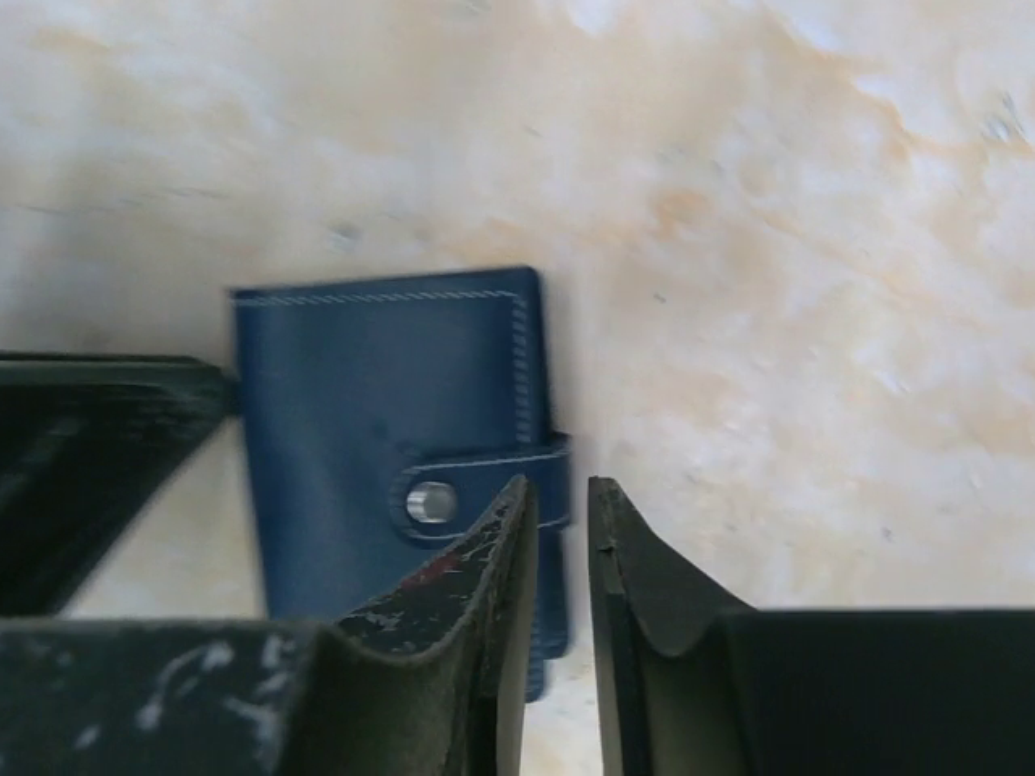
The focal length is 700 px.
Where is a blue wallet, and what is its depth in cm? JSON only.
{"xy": [393, 364], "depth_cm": 17.1}
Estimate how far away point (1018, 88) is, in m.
0.180
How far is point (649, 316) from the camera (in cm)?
18.3
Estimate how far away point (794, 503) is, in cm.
19.0
